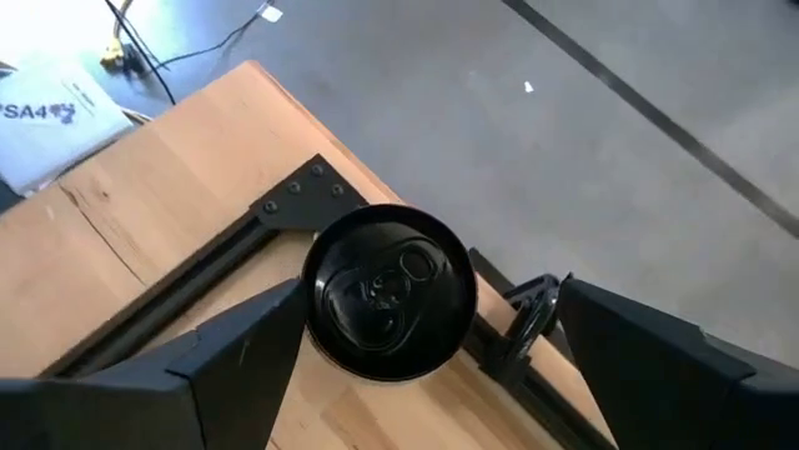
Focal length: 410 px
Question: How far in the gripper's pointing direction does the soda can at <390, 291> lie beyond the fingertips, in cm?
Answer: 1.1 centimeters

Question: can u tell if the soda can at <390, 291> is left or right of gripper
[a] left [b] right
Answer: a

